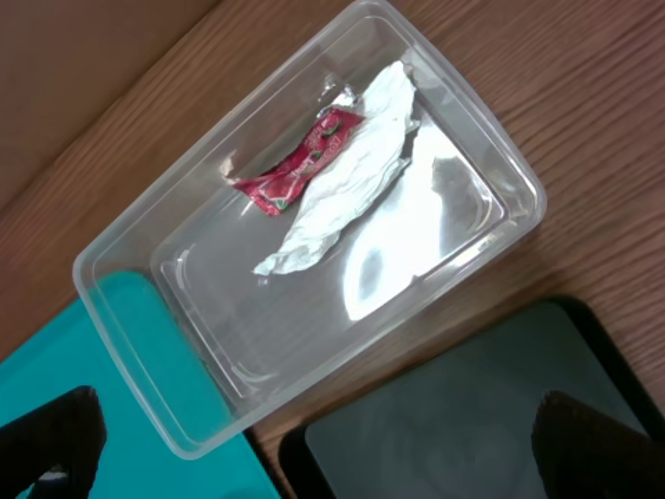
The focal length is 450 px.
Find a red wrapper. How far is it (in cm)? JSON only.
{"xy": [272, 189], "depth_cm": 38.8}
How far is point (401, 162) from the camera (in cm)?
36.8
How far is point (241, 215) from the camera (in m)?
0.429
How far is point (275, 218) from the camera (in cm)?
41.9
